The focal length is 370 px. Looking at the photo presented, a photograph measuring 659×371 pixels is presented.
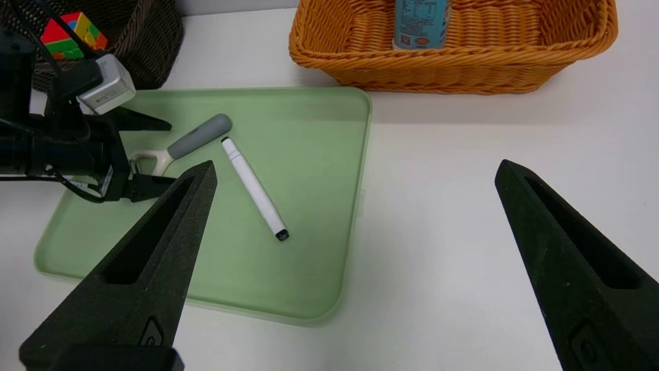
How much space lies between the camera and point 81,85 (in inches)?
12.34

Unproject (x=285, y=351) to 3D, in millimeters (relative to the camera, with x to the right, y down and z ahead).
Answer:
(-39, 150, 329)

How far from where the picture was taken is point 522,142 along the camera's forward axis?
1.225 ft

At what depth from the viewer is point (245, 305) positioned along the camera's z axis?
35.5 cm

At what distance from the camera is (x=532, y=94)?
39.6 cm

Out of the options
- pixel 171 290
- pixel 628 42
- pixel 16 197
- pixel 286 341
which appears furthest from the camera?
pixel 16 197

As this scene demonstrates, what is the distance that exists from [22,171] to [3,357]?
0.730 feet

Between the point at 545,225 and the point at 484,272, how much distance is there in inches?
10.19

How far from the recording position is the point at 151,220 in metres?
0.09

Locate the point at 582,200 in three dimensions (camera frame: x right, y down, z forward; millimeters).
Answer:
(229, 13, 334)

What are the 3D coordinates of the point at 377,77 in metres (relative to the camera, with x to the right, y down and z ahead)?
(0.052, -0.119, 0.405)

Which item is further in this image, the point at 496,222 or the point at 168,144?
the point at 168,144

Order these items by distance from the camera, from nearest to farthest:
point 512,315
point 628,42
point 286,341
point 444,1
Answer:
1. point 512,315
2. point 286,341
3. point 444,1
4. point 628,42

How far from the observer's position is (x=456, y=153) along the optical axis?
38.3 cm

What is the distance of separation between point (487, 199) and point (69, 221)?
1.608 ft

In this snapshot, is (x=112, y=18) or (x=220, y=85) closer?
(x=220, y=85)

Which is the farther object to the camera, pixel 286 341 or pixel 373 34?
pixel 373 34

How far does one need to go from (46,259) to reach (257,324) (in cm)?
29.3

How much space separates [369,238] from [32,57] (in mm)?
339

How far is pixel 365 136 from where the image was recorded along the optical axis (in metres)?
0.41

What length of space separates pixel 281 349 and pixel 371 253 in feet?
0.40

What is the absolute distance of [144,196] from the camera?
393mm

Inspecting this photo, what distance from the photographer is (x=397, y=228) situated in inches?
14.13
